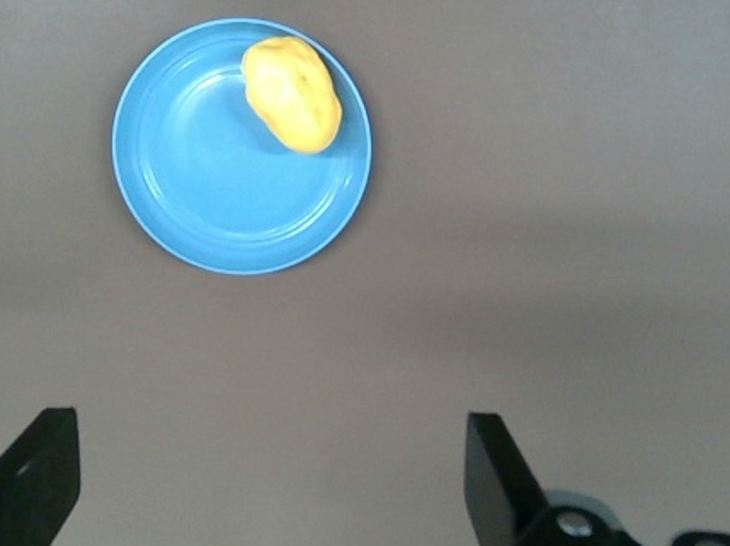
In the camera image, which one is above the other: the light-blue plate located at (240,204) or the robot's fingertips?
the light-blue plate located at (240,204)
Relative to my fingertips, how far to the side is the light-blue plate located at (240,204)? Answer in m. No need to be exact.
left by 0.05 m
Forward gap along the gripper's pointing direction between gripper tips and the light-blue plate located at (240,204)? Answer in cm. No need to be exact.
37 cm
